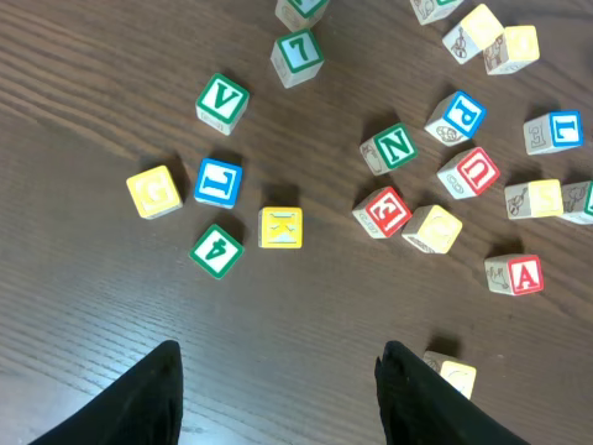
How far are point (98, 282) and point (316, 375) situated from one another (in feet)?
0.619

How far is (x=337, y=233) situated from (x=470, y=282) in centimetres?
12.8

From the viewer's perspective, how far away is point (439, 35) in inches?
14.42

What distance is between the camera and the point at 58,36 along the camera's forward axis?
0.995ft

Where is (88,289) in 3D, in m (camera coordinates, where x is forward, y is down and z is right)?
(0.299, 0.052, -0.160)

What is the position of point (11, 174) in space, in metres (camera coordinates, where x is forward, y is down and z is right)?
(0.292, -0.036, -0.216)

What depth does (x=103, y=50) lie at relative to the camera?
1.015ft

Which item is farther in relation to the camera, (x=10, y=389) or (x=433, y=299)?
(x=433, y=299)

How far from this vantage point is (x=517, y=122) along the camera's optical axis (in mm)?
377

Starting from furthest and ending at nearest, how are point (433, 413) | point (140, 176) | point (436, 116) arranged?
point (436, 116), point (140, 176), point (433, 413)

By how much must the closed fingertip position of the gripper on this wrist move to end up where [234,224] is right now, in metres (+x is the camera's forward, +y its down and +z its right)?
(0.227, -0.032, -0.045)

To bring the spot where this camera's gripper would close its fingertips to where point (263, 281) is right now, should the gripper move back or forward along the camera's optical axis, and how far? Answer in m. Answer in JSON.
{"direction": "forward", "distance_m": 0.230}

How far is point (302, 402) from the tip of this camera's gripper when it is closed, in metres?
0.258

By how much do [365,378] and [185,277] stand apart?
6.71 inches

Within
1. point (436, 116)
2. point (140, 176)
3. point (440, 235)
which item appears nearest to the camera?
point (140, 176)

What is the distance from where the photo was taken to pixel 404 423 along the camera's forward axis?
79mm

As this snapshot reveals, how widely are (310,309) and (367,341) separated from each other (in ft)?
0.184

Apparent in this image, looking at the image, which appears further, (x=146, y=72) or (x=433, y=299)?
(x=433, y=299)

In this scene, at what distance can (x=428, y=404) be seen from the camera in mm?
67

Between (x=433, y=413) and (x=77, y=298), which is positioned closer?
(x=433, y=413)

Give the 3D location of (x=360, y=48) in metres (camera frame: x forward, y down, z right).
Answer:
(0.351, -0.151, 0.055)

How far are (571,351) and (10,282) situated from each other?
479 millimetres

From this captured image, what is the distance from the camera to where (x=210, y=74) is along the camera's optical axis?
1.066 ft

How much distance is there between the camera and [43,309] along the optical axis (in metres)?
0.292

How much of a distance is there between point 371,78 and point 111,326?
11.64 inches

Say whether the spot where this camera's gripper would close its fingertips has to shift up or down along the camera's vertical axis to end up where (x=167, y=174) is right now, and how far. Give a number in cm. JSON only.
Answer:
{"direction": "up", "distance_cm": 6.8}

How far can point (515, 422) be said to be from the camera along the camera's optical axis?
0.362 metres
